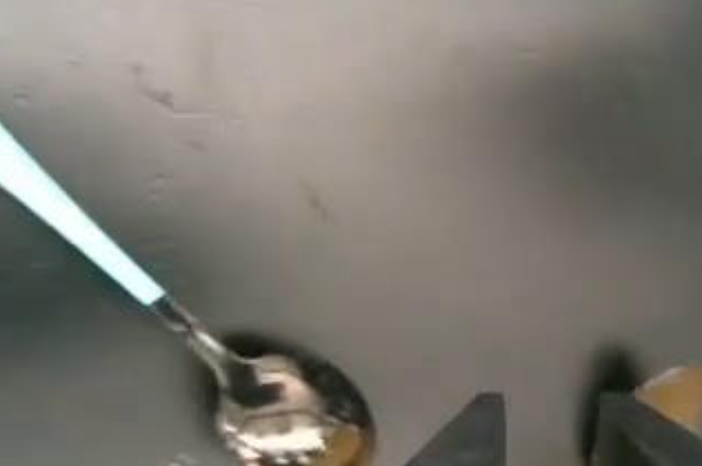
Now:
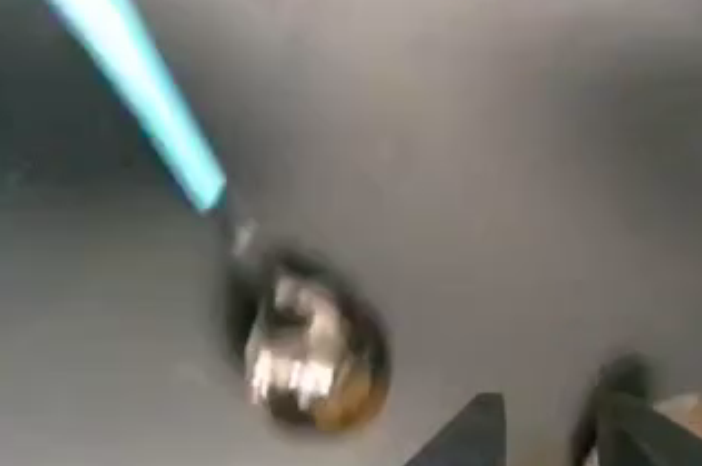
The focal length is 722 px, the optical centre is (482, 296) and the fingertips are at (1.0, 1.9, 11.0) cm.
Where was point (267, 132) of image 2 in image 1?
[192, 232]
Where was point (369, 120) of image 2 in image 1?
[286, 196]
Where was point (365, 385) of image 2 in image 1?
[355, 437]
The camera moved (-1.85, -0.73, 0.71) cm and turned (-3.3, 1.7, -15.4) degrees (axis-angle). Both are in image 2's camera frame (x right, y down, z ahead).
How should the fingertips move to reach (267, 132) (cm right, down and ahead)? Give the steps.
In image 1: (192, 232)
Lens distortion: small
Corrected for the turn = (192, 232) rotated by (3.3, -1.7, 15.4) degrees = (198, 110)
Shift in x = 198 - 267 = -69 px
Pixels from centre = 198 - 482 = -284 px
Depth = (focal length * move right - pixels from centre * move ahead) / shift = (722 * (-1.85) - (-284) * 0.71) / (-69) = (-1335.7 - (-201.64)) / (-69) = -1134.06 / (-69) = 16.4 cm
Right of the camera = (x - centre x) * depth / focal length = (267 - 482) * 16.4 / 722 = -4.9 cm
Down from the camera = (y - centre y) * depth / focal length = (132 - 296) * 16.4 / 722 = -3.7 cm
Offset = (right, down, depth) - fingertips = (-4.9, -3.7, 16.4) - (1.0, 1.9, 11.0) = (-5.9, -5.6, 5.4) cm
Between the fingers? no
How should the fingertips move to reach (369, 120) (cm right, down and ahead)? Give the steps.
In image 1: (286, 196)
Lens distortion: small
Corrected for the turn = (286, 196) rotated by (3.3, -1.7, 15.4) degrees = (301, 100)
Shift in x = 301 - 369 = -68 px
Pixels from centre = 301 - 482 = -181 px
Depth = (focal length * move right - pixels from centre * move ahead) / shift = (722 * (-1.85) - (-181) * 0.71) / (-68) = (-1335.7 - (-128.51)) / (-68) = -1207.19 / (-68) = 17.8 cm
Right of the camera = (x - centre x) * depth / focal length = (369 - 482) * 17.8 / 722 = -2.8 cm
Down from the camera = (y - centre y) * depth / focal length = (120 - 296) * 17.8 / 722 = -4.3 cm
Offset = (right, down, depth) - fingertips = (-2.8, -4.3, 17.8) - (1.0, 1.9, 11.0) = (-3.8, -6.2, 6.8) cm
Between the fingers? no
